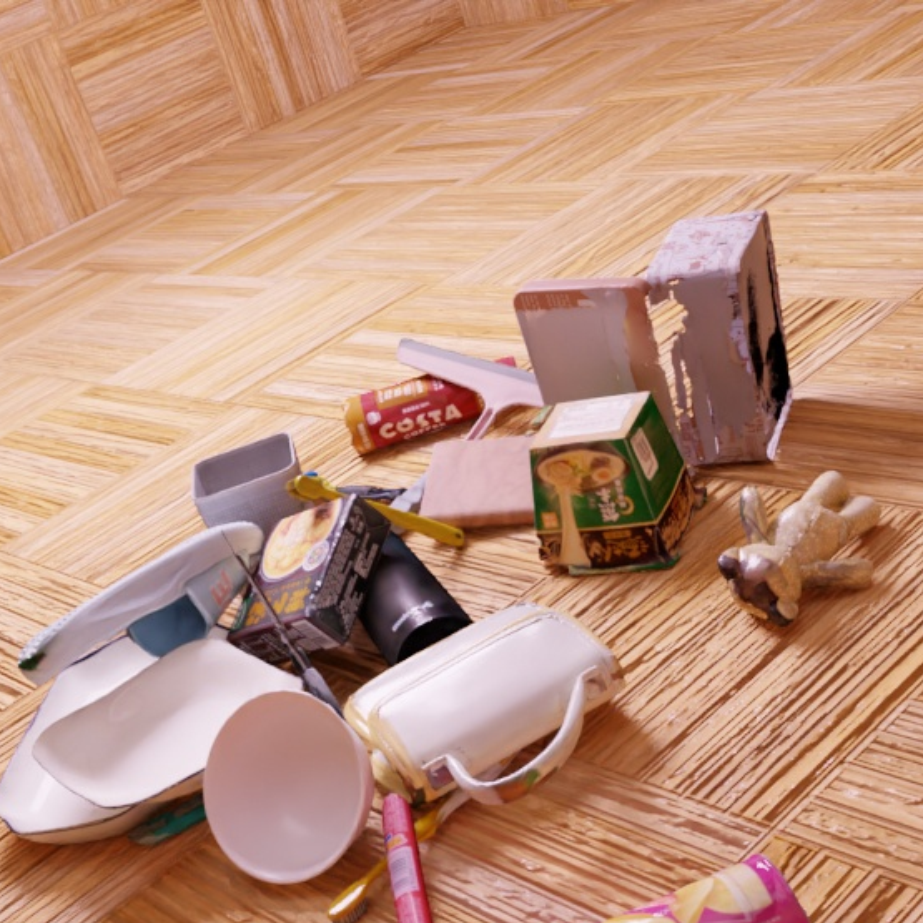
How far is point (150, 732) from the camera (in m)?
1.027
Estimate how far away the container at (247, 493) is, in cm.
129.2
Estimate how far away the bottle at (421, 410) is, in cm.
149.0
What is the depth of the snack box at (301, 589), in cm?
115.5
